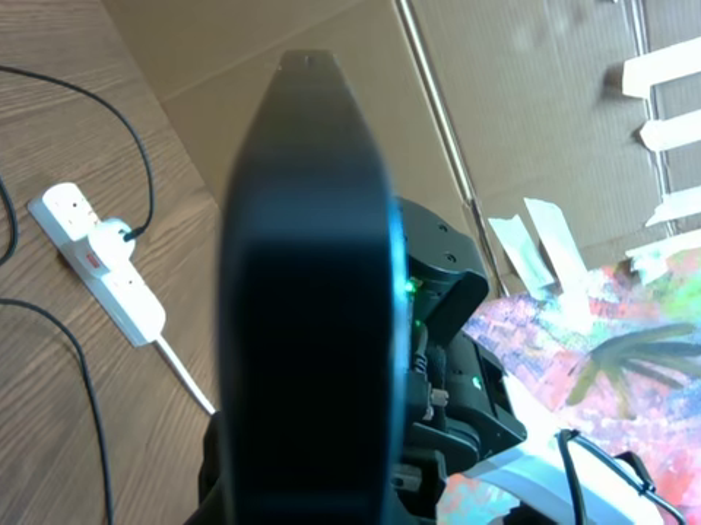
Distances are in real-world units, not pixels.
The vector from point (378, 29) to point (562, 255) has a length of 52.7 cm.
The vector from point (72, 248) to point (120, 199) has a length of 15.5 cm.
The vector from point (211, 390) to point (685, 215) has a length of 85.4 cm.
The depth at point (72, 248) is 48.3 cm.
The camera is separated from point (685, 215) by 87.3 cm.
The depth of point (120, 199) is 62.0 cm.
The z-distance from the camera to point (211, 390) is 67.2 cm.
